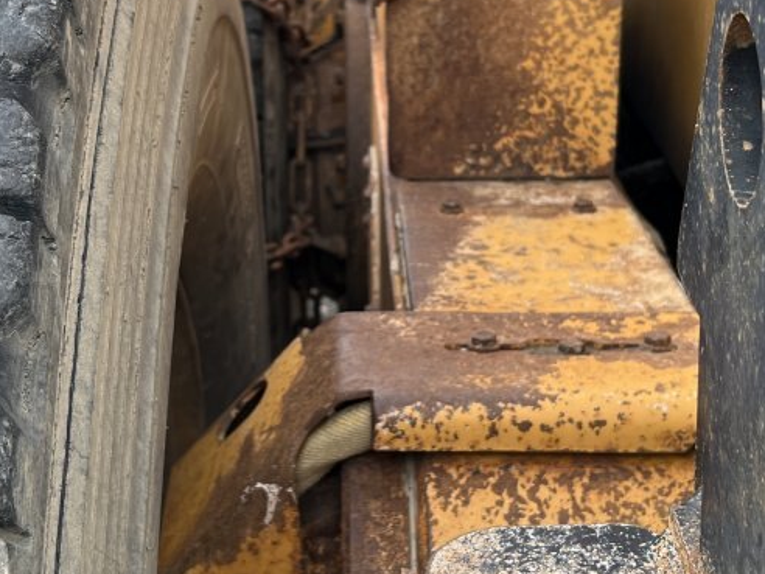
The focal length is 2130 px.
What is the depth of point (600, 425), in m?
1.35
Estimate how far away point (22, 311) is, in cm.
110.4
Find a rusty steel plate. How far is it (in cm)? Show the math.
Pixel: (411, 414)
Edges: (159, 557), (686, 316)
Apparent span = √((686 − 159)² + (557 − 316)²) = 579 px
Actual span ≈ 39.0 cm
Distance = focal length × actual span ÷ apparent span = 2130 × 39.0 ÷ 579 = 143.5 cm
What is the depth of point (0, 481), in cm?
105.2
